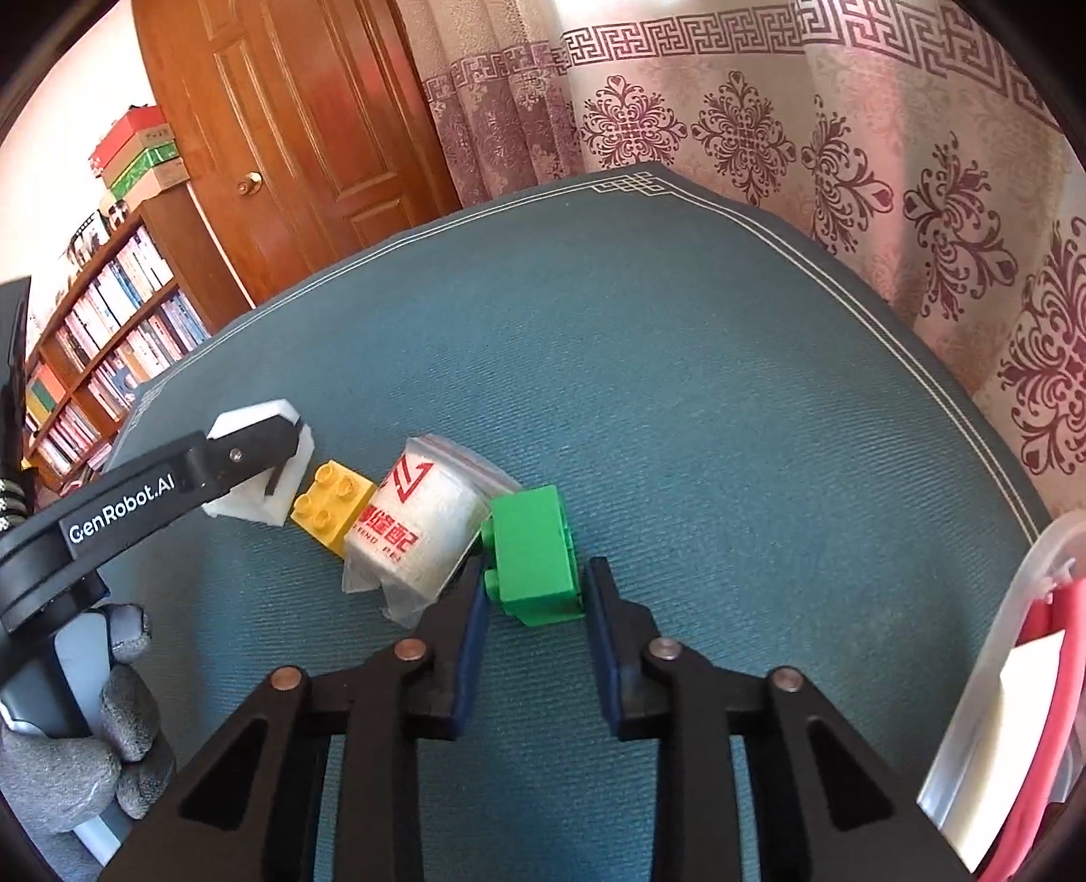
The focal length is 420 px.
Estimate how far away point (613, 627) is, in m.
0.087
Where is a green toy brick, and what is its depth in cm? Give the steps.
Location: (533, 586)
Edges: (496, 563), (573, 550)
Span in the image = √((573 − 496)² + (563 − 550)²) = 78 px
Physical span ≈ 2.0 cm
Distance from the camera = focal length × physical span / span in the image = 420 × 2.0 / 78 = 10.8 cm
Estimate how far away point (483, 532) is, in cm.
12.0
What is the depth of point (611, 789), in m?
0.088
